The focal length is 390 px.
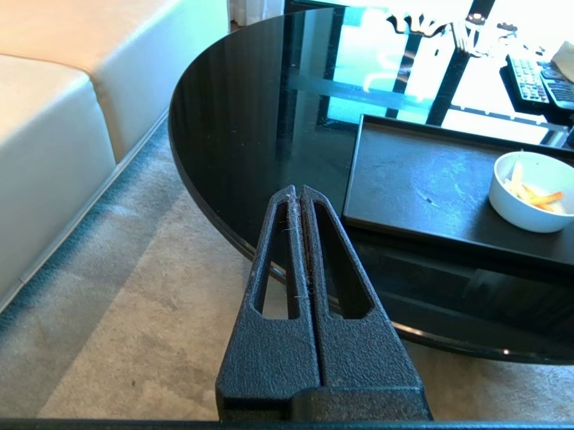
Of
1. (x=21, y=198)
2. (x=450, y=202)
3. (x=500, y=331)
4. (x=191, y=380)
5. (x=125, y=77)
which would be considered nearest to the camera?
(x=500, y=331)

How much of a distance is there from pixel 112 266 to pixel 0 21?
674 millimetres

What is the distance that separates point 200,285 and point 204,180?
46.9 cm

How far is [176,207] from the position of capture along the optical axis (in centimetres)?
111.2

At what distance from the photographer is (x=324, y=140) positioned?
631 mm

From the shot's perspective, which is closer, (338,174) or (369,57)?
(338,174)

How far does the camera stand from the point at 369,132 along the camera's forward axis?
0.645 metres

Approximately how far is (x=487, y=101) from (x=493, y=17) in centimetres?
45.3

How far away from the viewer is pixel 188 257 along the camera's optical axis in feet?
3.260

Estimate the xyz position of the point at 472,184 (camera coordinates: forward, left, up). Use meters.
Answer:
(0.575, -0.264, 0.043)

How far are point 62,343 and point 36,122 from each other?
0.470 metres

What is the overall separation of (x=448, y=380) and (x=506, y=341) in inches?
18.98

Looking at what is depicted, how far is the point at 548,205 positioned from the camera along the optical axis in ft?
1.792

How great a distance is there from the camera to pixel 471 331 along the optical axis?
41.8cm

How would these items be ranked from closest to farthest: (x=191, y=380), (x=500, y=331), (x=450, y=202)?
(x=500, y=331) → (x=450, y=202) → (x=191, y=380)

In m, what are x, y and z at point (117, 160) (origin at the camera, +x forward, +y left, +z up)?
(1.015, 0.452, 0.145)

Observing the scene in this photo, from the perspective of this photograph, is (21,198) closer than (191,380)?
Yes

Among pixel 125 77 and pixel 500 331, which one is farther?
pixel 125 77

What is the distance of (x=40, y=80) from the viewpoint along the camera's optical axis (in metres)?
0.758

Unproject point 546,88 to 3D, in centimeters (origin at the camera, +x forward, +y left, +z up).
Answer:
(77.8, -49.6, 24.3)

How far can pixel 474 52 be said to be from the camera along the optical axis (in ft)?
2.988

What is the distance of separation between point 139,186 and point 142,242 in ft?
0.737

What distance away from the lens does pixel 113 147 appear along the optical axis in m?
0.980
